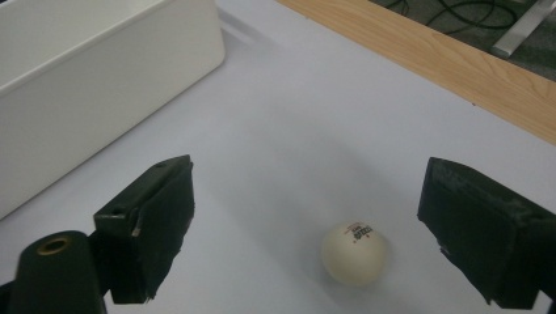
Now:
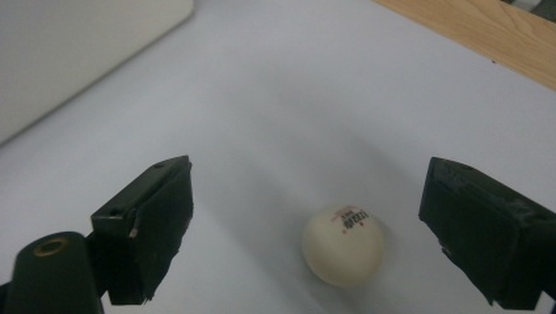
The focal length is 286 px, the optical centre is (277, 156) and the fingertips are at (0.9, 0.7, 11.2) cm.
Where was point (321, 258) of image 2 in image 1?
[337, 263]
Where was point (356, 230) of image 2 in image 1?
[363, 241]
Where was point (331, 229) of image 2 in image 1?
[343, 240]
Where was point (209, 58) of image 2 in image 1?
[238, 99]
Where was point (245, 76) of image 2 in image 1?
[268, 114]
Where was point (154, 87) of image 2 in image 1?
[191, 123]
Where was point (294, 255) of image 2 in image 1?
[313, 263]
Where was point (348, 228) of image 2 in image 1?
[357, 239]
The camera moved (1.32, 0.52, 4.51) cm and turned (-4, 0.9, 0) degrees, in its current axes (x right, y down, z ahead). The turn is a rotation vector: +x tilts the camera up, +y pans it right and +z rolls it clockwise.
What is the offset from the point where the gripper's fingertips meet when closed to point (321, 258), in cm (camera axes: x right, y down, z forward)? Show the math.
Match in image 1: (337, 263)
Lens distortion: small
With the camera's turn undone = (337, 263) rotated by (4, -0.9, 0) degrees = (331, 240)
Disparity in y = 240 - 258 = -18 px
Pixels from centre = 240 - 156 = 84 px
Depth = (focal length * move down - pixels from centre * move ahead) / disparity = (286 * 0.52 - 84 * 4.51) / (-18) = (148.72 - 378.84) / (-18) = -230.12 / (-18) = 12.8 cm
Right of the camera = (x - centre x) * depth / focal length = (321 - 277) * 12.8 / 286 = 2.0 cm
Down from the camera = (y - centre y) * depth / focal length = (258 - 156) * 12.8 / 286 = 4.6 cm
From the fingertips = (right, down, depth) - fingertips = (2.0, 4.6, 12.8) - (0.9, 0.7, 11.2) = (1.1, 3.9, 1.6) cm
Between the fingers? no
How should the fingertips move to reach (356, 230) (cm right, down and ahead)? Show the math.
Match in image 1: (363, 241)
Lens distortion: small
With the camera's turn undone = (363, 241) rotated by (4, -0.9, 0) degrees = (357, 219)
Disparity in y = 219 - 230 = -11 px
Pixels from centre = 219 - 156 = 63 px
Depth = (focal length * move down - pixels from centre * move ahead) / disparity = (286 * 0.52 - 63 * 4.51) / (-11) = (148.72 - 284.13) / (-11) = -135.41 / (-11) = 12.3 cm
Right of the camera = (x - centre x) * depth / focal length = (356 - 277) * 12.3 / 286 = 3.4 cm
Down from the camera = (y - centre y) * depth / focal length = (230 - 156) * 12.3 / 286 = 3.2 cm
From the fingertips = (right, down, depth) - fingertips = (3.4, 3.2, 12.3) - (0.9, 0.7, 11.2) = (2.5, 2.5, 1.1) cm
Between the fingers? no
